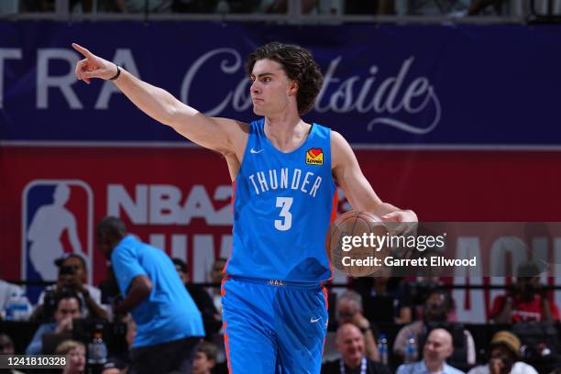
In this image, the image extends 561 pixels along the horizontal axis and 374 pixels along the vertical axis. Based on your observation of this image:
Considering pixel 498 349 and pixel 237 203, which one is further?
pixel 498 349

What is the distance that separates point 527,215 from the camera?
20283 mm

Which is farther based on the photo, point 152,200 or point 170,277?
point 152,200

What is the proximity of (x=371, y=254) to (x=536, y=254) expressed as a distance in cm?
805

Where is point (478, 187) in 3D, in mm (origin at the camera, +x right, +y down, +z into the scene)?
(2058, 5, 20420)

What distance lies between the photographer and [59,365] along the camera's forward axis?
11349 mm

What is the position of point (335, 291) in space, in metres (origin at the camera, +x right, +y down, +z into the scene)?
(0.56, 1.07, 20.32)

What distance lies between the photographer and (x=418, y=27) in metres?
20.3

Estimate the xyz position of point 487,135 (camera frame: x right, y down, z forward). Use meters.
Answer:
(2.14, -0.54, 20.37)

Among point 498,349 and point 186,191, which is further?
point 186,191

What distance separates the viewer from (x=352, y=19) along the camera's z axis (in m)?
20.6

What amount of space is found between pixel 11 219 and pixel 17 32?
190 centimetres

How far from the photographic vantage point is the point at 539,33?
20351mm

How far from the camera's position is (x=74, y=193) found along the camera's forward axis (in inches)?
794

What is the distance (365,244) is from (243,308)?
0.66 meters

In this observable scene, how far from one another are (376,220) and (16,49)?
1118 cm

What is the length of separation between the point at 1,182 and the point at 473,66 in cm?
500

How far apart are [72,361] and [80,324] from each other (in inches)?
37.1

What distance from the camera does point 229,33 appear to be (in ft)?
66.3

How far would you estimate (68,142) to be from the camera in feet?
66.2

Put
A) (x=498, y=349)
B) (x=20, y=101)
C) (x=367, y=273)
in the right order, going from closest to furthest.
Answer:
(x=367, y=273) → (x=498, y=349) → (x=20, y=101)

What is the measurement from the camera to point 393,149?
66.2 feet

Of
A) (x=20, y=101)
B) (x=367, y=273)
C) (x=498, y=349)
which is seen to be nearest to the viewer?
(x=367, y=273)
